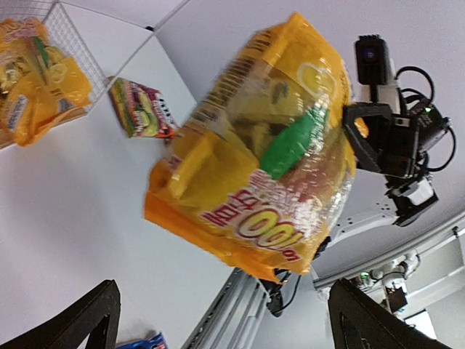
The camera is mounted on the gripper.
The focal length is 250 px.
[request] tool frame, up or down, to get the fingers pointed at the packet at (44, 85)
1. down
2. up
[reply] 2.
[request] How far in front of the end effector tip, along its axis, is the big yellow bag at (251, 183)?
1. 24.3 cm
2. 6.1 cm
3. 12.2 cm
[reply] 2.
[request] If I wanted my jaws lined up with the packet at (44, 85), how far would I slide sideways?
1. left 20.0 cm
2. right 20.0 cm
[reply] 1.
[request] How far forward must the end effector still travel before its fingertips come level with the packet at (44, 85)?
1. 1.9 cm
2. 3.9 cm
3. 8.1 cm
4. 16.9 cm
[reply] 4.
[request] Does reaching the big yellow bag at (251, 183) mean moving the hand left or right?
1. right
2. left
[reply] 1.
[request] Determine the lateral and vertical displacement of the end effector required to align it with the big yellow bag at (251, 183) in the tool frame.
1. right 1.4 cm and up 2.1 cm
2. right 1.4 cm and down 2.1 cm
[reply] 1.
